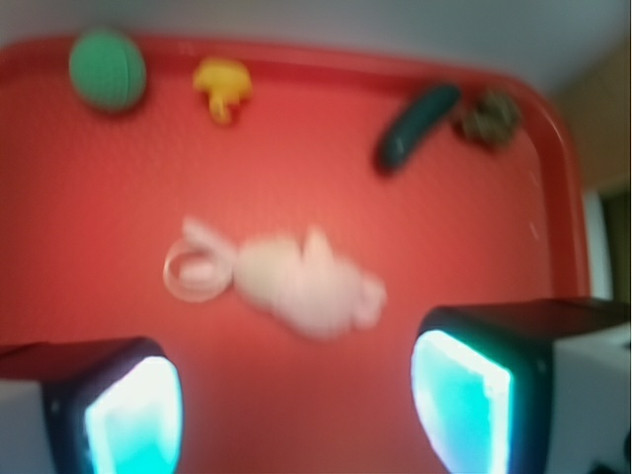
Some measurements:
object width the dark green oblong toy at x=427, y=111	1.8 centimeters.
object width the textured green ball at x=109, y=76	4.0 centimeters.
Euclidean distance the textured green ball at x=109, y=76 to the dark green oblong toy at x=427, y=111	18.0 centimeters.
